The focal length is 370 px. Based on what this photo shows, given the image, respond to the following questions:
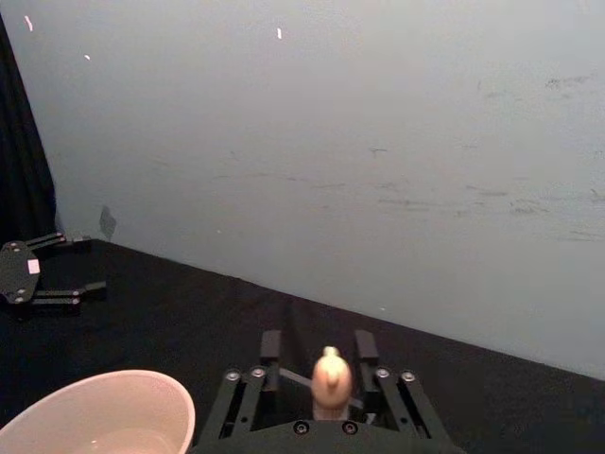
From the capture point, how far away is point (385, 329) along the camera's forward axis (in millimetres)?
456

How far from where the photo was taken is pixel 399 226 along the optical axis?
443 mm

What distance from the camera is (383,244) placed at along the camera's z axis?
461mm

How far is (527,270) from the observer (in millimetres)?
380

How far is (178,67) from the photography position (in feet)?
1.84

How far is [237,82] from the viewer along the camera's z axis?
51.1 cm

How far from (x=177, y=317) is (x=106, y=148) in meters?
0.41

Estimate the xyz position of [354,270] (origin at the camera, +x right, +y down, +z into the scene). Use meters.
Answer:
(0.071, 0.057, 0.494)

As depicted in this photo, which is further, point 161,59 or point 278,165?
point 161,59

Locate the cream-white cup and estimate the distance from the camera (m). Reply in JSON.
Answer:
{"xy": [94, 416], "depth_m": 0.285}

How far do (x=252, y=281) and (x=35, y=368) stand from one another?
30.0cm

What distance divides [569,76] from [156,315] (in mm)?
539

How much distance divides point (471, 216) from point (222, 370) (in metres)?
0.31

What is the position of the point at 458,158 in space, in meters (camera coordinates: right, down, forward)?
(0.165, -0.072, 0.386)

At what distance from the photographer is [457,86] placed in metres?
0.37

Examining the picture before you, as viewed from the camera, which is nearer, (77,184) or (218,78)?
(218,78)

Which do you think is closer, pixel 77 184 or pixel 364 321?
pixel 364 321

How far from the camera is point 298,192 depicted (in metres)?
0.51
